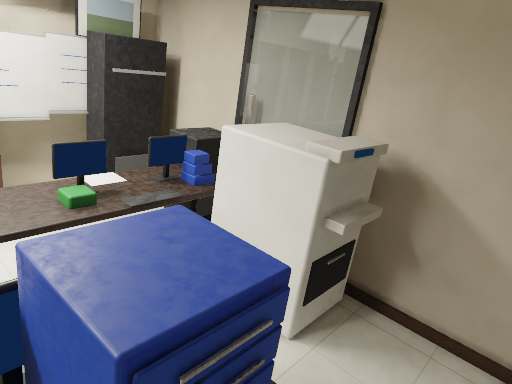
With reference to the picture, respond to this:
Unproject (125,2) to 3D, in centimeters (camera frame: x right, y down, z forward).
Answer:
(-133.4, -193.7, 384.1)

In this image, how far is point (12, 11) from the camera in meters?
3.357

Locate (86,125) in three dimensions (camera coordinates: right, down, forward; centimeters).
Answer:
(-179.3, -70.4, 397.7)

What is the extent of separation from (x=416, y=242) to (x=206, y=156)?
176.7 centimetres

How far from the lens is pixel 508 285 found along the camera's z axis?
8.109ft

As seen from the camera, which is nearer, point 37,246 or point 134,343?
point 134,343

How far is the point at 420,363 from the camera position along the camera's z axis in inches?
101.29

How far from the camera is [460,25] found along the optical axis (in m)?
2.413

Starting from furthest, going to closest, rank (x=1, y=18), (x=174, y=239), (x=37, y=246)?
(x=1, y=18) > (x=174, y=239) > (x=37, y=246)

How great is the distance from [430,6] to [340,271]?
76.49 inches

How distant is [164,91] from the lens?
178.76 inches

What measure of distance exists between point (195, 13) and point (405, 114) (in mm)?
2509

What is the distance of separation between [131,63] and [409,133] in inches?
106.52

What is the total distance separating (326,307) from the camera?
2915 mm

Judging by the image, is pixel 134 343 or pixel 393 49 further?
pixel 393 49

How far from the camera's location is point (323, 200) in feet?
7.423

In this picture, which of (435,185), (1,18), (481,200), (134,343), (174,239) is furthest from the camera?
(1,18)

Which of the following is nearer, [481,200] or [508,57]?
[508,57]

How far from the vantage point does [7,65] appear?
3272mm

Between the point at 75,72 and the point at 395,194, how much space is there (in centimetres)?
320.0

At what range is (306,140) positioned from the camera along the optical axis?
8.494 feet

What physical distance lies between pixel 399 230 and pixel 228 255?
2.244 meters

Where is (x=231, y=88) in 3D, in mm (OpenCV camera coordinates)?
(-248, -1050, 3811)
